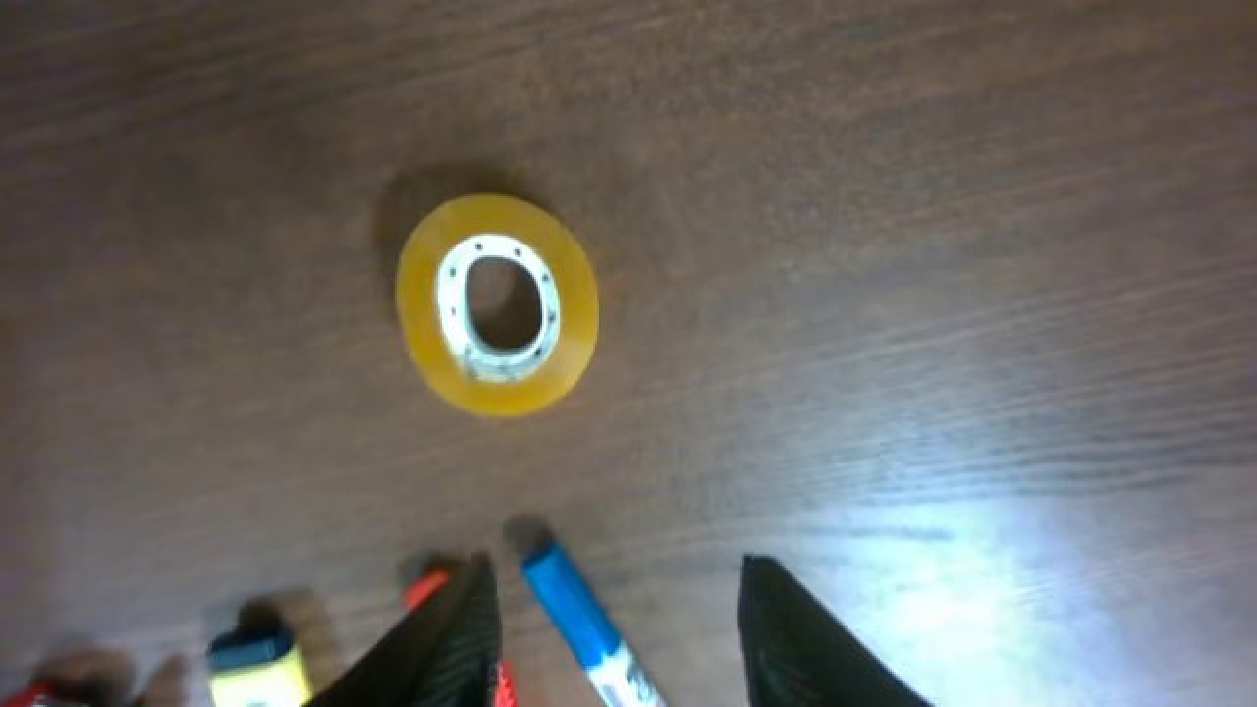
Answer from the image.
Edge to edge, how wide is the yellow tape roll at [499, 381]? Say it as you would aloud.
=> Fifty-one millimetres.
